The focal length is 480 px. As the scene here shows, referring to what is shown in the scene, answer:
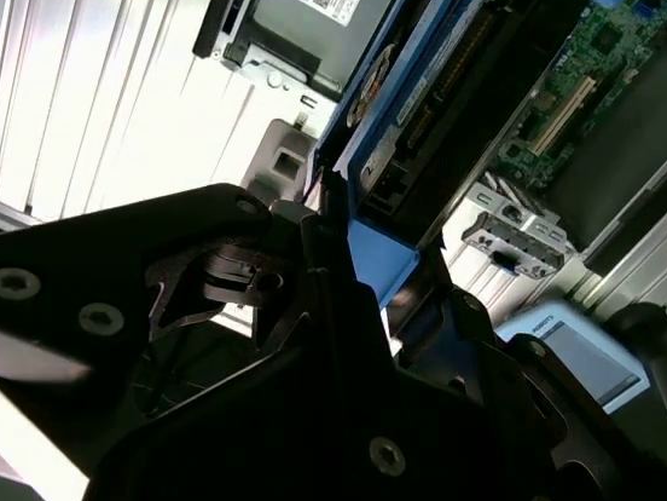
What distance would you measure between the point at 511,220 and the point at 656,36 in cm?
24.9

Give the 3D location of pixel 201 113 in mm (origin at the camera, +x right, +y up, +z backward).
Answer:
(-141, 146, -509)

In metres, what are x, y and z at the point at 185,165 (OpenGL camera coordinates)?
(-0.166, 0.096, -0.539)

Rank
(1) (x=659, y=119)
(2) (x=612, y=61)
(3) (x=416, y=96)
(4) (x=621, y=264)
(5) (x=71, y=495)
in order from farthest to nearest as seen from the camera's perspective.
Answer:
(4) (x=621, y=264) > (2) (x=612, y=61) > (1) (x=659, y=119) > (3) (x=416, y=96) > (5) (x=71, y=495)

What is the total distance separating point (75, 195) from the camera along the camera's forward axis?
0.56 metres

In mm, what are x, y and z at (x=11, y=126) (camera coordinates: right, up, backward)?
(-353, 136, -524)

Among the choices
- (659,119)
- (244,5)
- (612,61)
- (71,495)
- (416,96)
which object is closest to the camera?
(71,495)

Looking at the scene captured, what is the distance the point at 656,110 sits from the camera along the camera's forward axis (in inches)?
15.89

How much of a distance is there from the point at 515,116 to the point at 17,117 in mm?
567

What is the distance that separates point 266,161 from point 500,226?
258 mm

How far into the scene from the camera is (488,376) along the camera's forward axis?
0.09m

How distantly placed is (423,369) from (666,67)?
0.46 metres

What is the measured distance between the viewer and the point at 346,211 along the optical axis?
13.1cm

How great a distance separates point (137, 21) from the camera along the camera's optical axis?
467 mm

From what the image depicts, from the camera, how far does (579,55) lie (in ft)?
1.48

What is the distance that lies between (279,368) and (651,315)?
0.68 m

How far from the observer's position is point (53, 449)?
0.199 feet

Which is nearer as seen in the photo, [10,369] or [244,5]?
[10,369]

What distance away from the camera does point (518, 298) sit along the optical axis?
0.61m

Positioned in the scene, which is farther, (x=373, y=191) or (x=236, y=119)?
(x=236, y=119)

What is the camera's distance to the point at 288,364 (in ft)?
0.26

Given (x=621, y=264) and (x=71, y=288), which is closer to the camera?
(x=71, y=288)

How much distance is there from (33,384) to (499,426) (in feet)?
0.23
